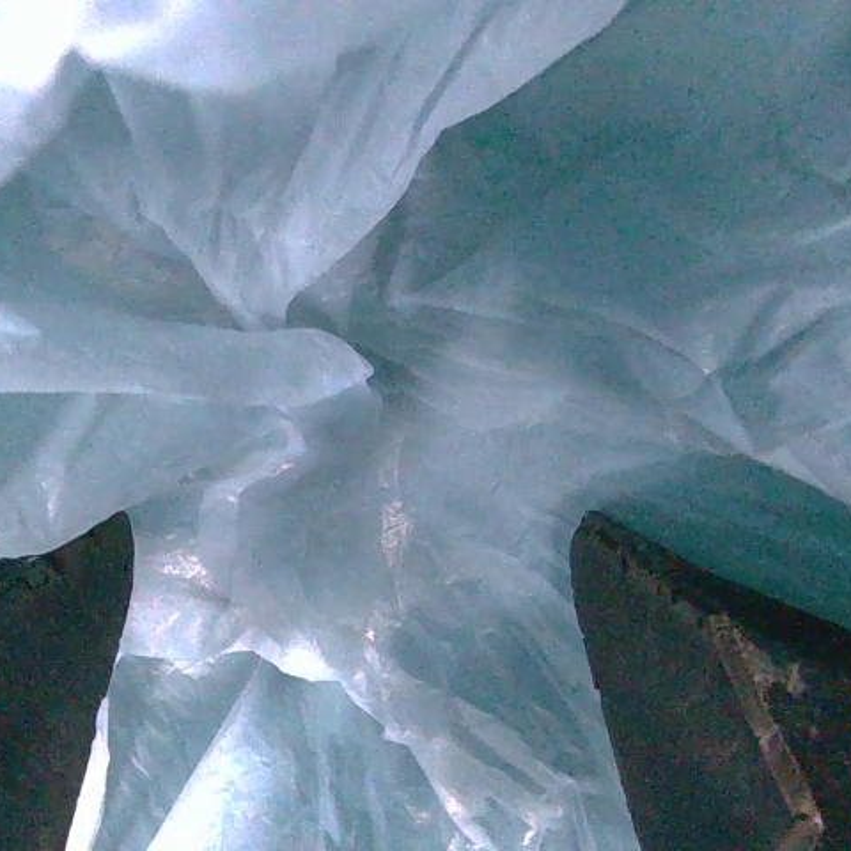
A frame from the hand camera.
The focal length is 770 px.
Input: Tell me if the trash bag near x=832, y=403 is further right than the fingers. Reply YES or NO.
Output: YES
